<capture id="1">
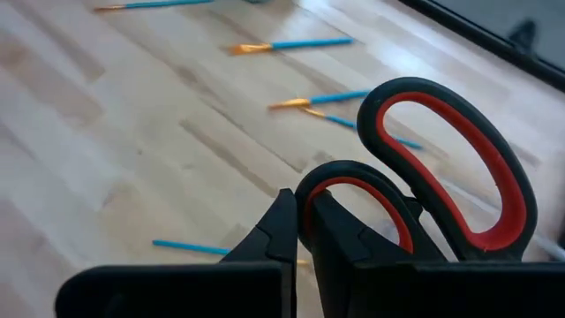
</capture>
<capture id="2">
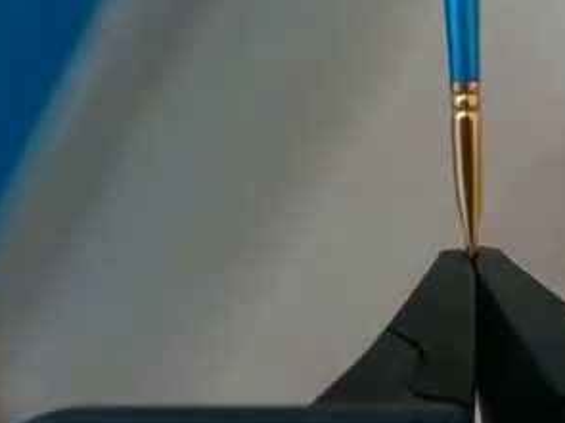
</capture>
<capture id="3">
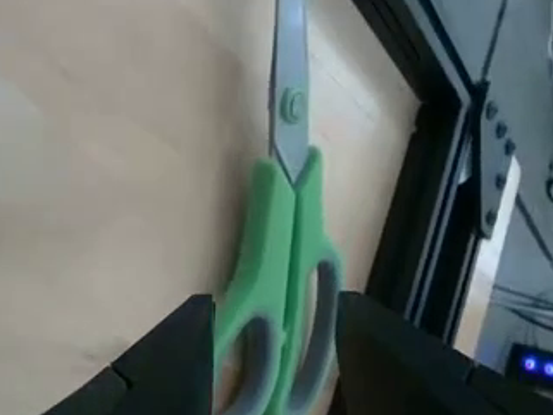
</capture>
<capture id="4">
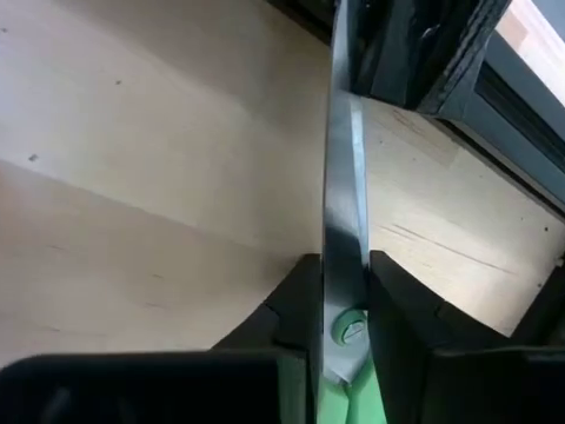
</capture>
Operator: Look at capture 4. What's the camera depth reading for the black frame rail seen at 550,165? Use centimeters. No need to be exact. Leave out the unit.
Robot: 10
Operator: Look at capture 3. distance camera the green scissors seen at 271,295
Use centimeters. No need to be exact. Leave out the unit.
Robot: 17
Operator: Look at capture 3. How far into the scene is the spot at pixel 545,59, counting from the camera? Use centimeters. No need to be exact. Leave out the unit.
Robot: 358
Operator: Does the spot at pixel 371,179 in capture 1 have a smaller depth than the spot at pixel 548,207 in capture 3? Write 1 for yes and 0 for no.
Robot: 1
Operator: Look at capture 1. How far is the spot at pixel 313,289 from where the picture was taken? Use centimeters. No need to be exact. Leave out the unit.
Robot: 29
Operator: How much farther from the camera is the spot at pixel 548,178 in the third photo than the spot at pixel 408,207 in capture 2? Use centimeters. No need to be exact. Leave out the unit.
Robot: 377
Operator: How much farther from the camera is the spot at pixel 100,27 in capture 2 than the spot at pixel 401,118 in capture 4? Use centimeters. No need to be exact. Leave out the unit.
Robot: 12
